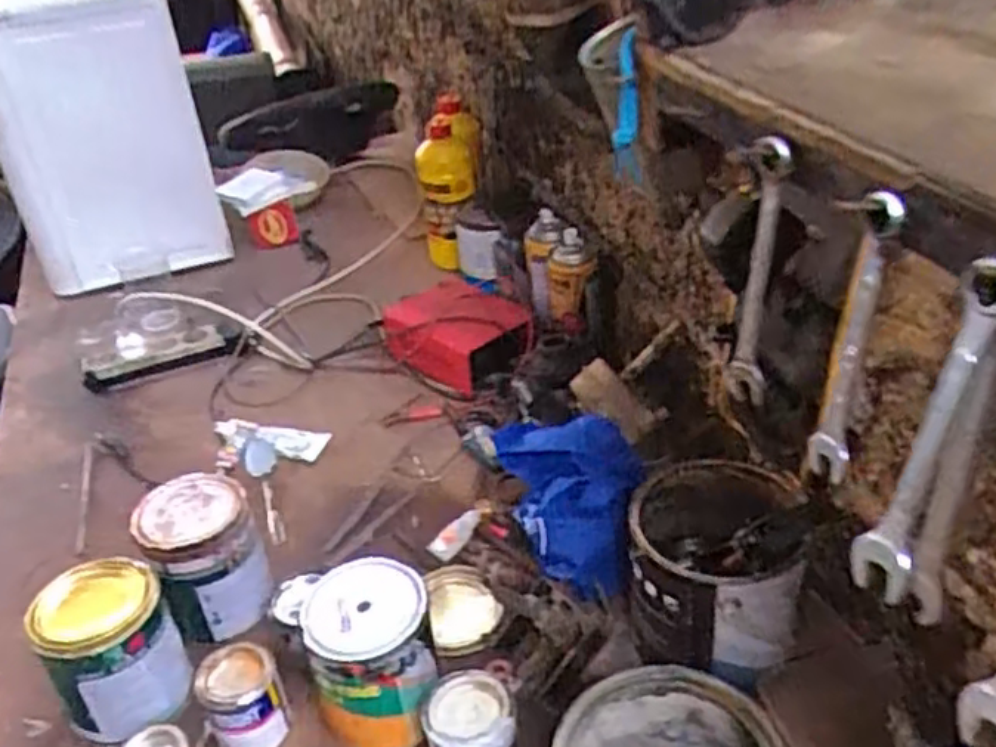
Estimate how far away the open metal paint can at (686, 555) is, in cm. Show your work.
Edges: (734, 461), (736, 687)
Physical span across the line of sight ≈ 19.7 cm
Apparent span = √((736 − 734)² + (687 − 461)²) = 226 px
Focal length ≈ 920 px
Distance = focal length × physical span ÷ apparent span = 920 × 19.7 ÷ 226 = 80.2 cm
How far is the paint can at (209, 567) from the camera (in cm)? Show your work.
Edges: (169, 479), (245, 632)
Physical span across the line of sight ≈ 16.9 cm
Apparent span = √((245 − 169)² + (632 − 479)²) = 171 px
Distance = focal length × physical span ÷ apparent span = 920 × 16.9 ÷ 171 = 90.9 cm
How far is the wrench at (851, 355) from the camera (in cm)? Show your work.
Edges: (873, 191), (836, 485)
Physical span across the line of sight ≈ 12.8 cm
Apparent span = √((873 − 836)² + (485 − 191)²) = 296 px
Distance = focal length × physical span ÷ apparent span = 920 × 12.8 ÷ 296 = 39.8 cm
